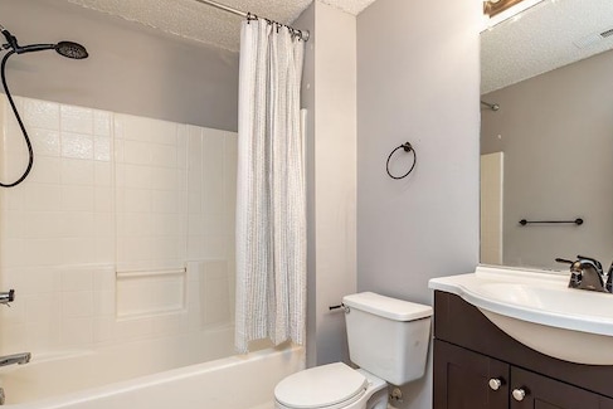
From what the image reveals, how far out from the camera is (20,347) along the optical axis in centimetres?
194

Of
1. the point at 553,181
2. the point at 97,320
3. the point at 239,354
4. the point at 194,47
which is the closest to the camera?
the point at 553,181

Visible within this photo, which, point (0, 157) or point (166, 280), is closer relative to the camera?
point (0, 157)

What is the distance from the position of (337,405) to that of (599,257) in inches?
42.2

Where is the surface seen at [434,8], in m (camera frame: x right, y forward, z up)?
(0.61, 1.61, 0.92)

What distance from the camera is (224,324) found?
245cm

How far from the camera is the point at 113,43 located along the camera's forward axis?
93.1 inches

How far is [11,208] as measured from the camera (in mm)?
1995

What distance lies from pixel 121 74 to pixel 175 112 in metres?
0.37

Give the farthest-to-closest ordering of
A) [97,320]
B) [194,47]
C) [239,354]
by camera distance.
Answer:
[194,47] > [97,320] > [239,354]

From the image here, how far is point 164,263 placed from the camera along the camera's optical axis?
234 cm

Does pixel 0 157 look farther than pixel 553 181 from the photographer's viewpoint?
Yes

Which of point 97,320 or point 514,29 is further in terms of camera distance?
point 97,320

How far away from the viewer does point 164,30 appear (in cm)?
250

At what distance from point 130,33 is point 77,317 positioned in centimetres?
181

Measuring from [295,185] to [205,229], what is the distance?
0.94 m

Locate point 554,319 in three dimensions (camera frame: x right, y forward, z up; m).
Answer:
(0.55, 0.68, -0.25)

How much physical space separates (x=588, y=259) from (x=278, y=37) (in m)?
1.80

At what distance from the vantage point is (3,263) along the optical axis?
1.96 meters

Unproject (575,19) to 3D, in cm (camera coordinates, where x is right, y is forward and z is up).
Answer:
(98, 118, 67)

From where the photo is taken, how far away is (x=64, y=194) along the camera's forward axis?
2115 millimetres

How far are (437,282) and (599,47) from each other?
3.22 ft

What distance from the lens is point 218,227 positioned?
2519mm
